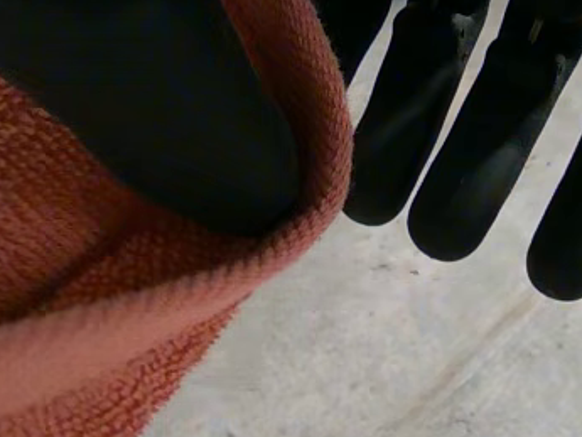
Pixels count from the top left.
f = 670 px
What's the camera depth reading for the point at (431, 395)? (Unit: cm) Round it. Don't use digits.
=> Seventy-four centimetres
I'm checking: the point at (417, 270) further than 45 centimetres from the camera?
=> Yes
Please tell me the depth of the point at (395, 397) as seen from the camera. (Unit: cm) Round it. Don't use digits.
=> Seventy-five centimetres
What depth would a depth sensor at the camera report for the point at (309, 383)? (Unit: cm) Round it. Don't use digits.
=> Seventy-eight centimetres
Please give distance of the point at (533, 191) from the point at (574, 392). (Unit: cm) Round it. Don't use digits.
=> Twenty-nine centimetres
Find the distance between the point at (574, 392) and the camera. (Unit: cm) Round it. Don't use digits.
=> Seventy centimetres
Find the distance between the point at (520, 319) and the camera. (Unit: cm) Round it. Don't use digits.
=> Seventy-seven centimetres
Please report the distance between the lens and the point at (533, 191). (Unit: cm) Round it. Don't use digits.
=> Eighty-eight centimetres
